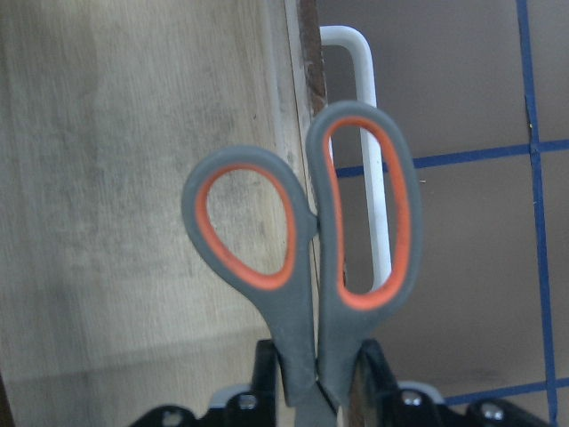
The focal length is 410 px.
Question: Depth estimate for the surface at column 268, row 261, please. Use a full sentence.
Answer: Relative to the camera, the surface at column 268, row 261 sits at a depth of 273 millimetres.

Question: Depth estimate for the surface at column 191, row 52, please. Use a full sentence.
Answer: Relative to the camera, the surface at column 191, row 52 sits at a depth of 254 millimetres.

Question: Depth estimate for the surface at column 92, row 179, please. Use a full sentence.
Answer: Relative to the camera, the surface at column 92, row 179 sits at a depth of 254 millimetres.

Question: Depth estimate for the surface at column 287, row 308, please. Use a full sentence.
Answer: Relative to the camera, the surface at column 287, row 308 sits at a depth of 139 millimetres.

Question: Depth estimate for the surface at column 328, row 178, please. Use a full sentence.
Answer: Relative to the camera, the surface at column 328, row 178 sits at a depth of 138 millimetres.

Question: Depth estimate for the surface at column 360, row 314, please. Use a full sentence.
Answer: Relative to the camera, the surface at column 360, row 314 sits at a depth of 141 millimetres.

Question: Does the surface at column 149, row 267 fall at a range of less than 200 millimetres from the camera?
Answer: no

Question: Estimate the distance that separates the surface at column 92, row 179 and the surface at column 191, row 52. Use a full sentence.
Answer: In the real scene, the surface at column 92, row 179 and the surface at column 191, row 52 are separated by 99 millimetres, point to point.

